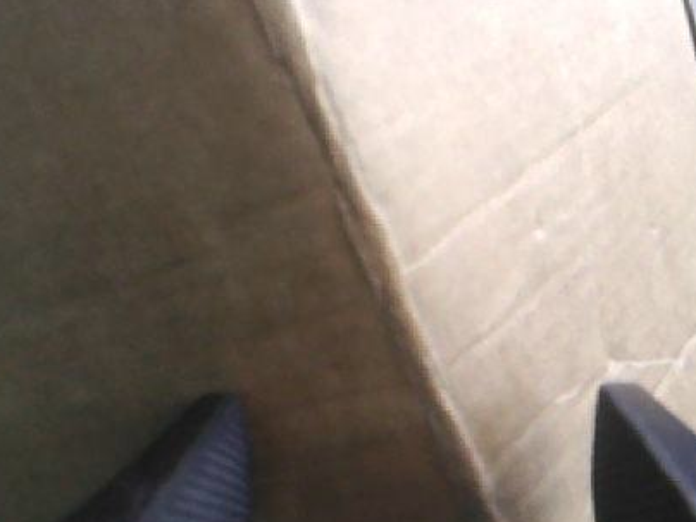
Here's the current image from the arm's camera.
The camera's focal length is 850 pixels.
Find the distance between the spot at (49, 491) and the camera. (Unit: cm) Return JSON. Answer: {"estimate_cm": 13.3}
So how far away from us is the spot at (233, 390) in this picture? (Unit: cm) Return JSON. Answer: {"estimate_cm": 11.8}
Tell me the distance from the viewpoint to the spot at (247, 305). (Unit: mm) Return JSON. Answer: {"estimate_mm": 112}
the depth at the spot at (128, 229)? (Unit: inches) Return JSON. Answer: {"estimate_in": 4.5}
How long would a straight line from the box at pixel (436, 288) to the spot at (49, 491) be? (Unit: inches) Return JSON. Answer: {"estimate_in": 2.6}
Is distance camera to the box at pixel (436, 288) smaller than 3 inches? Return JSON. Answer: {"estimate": false}
